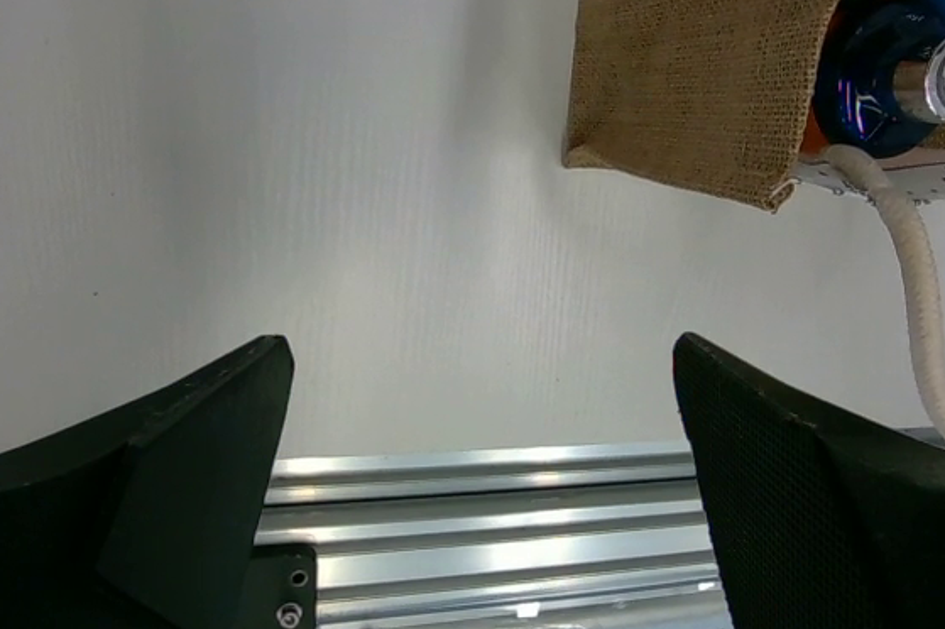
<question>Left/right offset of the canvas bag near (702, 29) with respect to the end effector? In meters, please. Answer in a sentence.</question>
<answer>In the left-right direction, the canvas bag near (702, 29) is displaced from the claw by 0.084 m right.</answer>
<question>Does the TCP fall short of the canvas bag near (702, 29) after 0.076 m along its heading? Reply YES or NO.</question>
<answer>YES</answer>
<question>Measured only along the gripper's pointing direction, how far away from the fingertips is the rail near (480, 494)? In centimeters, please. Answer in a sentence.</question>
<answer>Counting only the direction the gripper points, the rail near (480, 494) is ahead of the jaw tips by 6.5 cm.</answer>
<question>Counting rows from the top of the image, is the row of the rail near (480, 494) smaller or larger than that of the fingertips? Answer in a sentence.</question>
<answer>The row number is larger for the rail near (480, 494).</answer>
